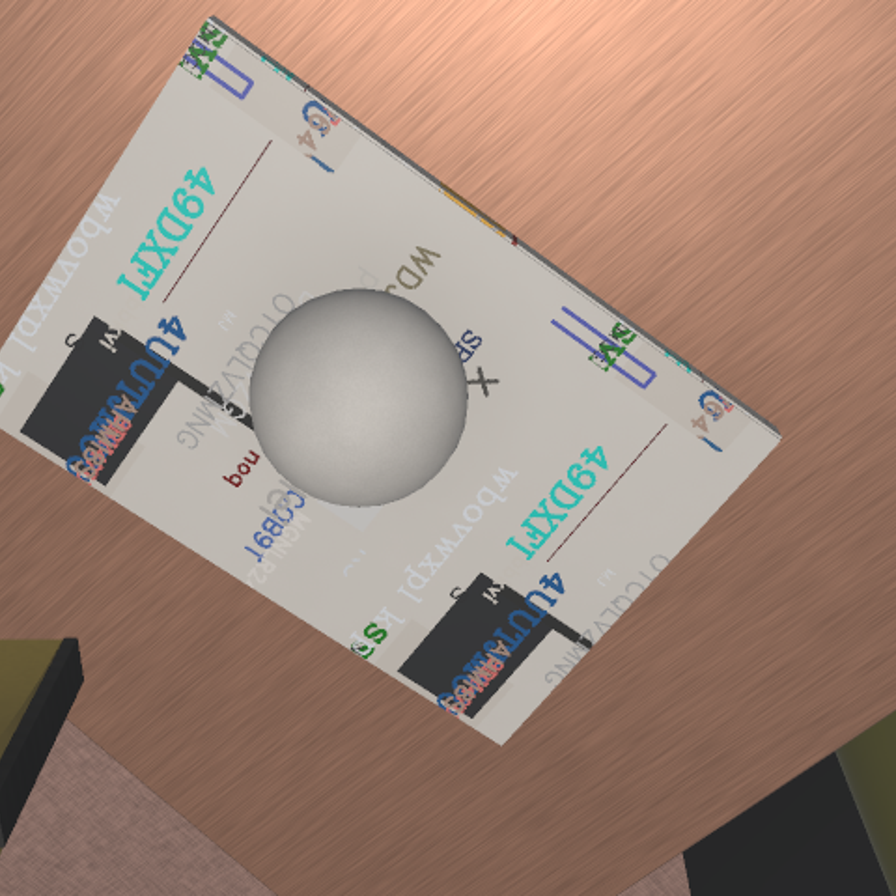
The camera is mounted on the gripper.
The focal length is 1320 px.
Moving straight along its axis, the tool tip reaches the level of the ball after 10.0 inches.
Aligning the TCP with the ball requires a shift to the left.
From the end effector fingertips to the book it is 13.1 inches.
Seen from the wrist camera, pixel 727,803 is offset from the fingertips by 3.8 inches to the right.
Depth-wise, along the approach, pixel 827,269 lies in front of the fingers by 13.1 inches.
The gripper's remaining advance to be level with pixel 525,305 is 12.7 inches.
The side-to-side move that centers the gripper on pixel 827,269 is 4.4 inches to the right.
